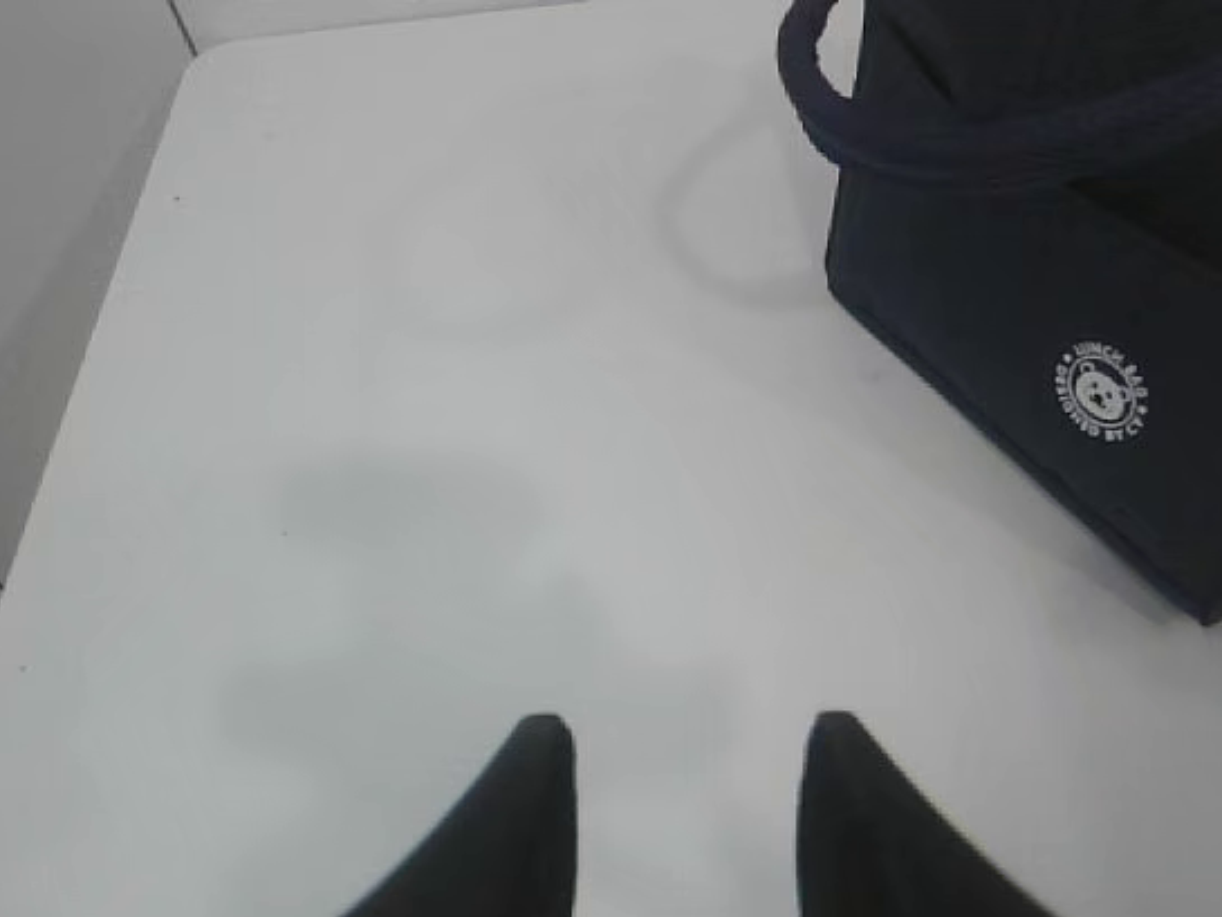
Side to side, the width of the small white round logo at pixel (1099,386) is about 34 millimetres.
